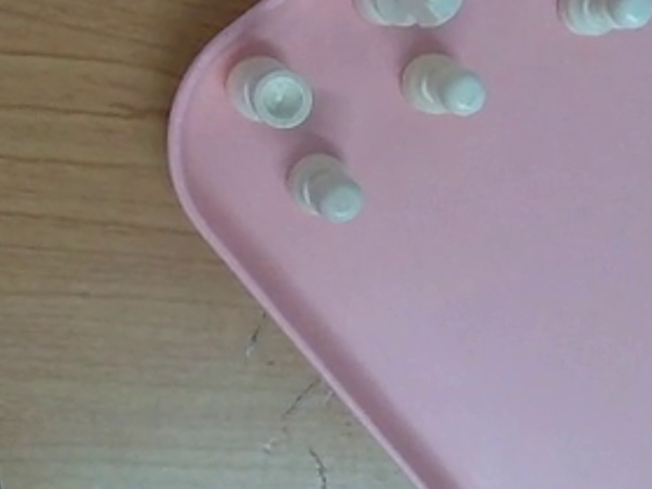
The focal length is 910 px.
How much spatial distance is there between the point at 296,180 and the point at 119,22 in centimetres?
5.9

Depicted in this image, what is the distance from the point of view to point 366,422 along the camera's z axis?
0.815 feet

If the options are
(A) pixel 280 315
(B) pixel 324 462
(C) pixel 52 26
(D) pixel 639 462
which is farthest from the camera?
(D) pixel 639 462

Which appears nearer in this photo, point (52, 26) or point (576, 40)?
point (52, 26)

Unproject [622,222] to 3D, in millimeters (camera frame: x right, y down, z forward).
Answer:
(87, -7, 268)

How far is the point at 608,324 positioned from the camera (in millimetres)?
275

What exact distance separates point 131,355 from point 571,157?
13.3cm

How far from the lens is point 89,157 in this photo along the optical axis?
22.5 centimetres

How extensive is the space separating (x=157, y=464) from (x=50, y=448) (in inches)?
1.13

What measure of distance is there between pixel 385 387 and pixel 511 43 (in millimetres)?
102

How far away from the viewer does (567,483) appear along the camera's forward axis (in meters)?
0.285

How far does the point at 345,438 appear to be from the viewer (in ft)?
0.862

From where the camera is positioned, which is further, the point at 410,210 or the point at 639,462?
the point at 639,462

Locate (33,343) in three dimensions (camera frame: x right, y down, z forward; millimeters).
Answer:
(-74, 25, 233)

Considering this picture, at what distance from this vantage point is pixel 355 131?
0.786ft

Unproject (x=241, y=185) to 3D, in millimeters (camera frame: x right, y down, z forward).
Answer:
(-22, -15, 235)

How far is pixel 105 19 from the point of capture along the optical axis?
0.218m

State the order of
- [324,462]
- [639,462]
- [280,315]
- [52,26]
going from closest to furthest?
[52,26] → [280,315] → [324,462] → [639,462]

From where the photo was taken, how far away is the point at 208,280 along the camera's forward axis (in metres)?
0.241

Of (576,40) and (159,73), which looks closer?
(159,73)

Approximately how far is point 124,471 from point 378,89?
0.401ft

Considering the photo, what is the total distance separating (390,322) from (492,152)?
0.055 metres

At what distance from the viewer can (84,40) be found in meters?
0.218
